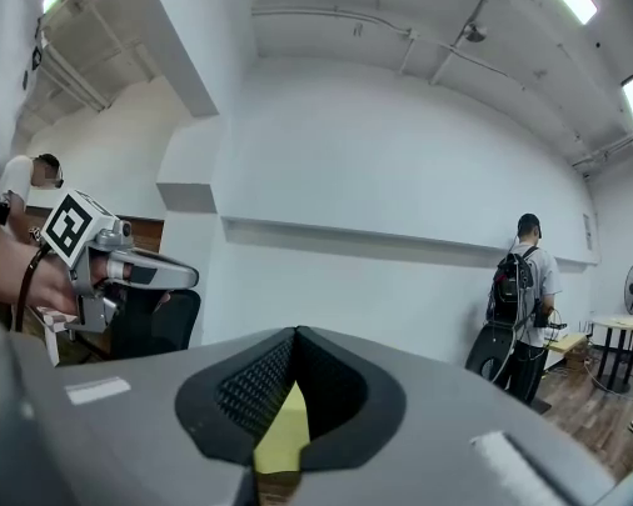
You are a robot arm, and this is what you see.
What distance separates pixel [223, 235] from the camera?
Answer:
Pixel [223, 235] lies at roughly 1.159 m from the camera.
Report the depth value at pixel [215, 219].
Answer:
From the viewpoint of this photo, pixel [215, 219] is 1.051 m away.
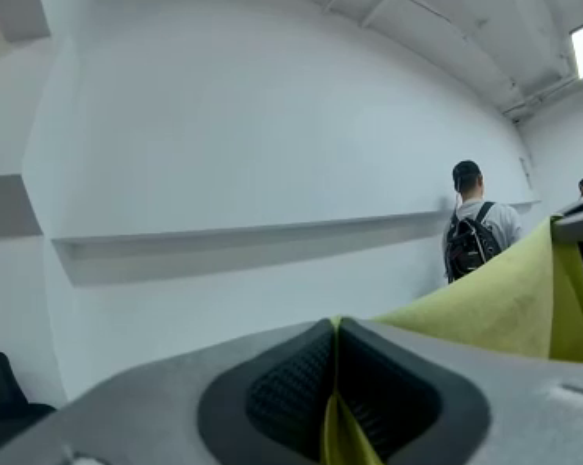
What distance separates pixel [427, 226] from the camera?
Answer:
Pixel [427, 226] lies at roughly 1.431 m from the camera.
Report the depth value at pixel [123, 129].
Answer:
From the viewpoint of this photo, pixel [123, 129] is 0.730 m away.
